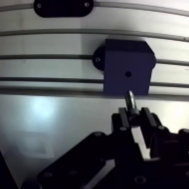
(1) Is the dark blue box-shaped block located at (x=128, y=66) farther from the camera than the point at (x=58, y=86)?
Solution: no
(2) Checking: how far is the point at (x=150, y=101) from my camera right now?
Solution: Approximately 39.0 centimeters.
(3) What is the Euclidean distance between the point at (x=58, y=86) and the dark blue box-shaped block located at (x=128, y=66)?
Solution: Around 16.6 centimeters.
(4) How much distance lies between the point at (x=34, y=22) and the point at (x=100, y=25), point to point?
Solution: Straight line: 12.1 centimeters.
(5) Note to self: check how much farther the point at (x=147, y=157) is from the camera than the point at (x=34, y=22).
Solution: By about 15.1 centimeters.
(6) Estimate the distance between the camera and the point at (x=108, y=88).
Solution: Its depth is about 30.7 centimeters.
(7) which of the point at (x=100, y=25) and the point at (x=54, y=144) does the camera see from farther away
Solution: The farther one is the point at (x=54, y=144).
